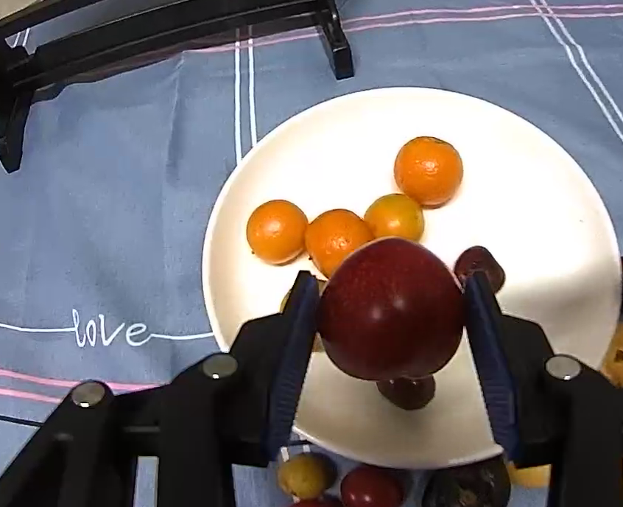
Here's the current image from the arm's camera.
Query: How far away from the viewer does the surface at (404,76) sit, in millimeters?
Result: 362
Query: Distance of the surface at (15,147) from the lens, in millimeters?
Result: 367
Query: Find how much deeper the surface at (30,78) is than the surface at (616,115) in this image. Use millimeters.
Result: 64
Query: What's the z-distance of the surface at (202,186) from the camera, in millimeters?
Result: 326
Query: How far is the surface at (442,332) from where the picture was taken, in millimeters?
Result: 112
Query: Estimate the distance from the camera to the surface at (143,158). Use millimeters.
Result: 345
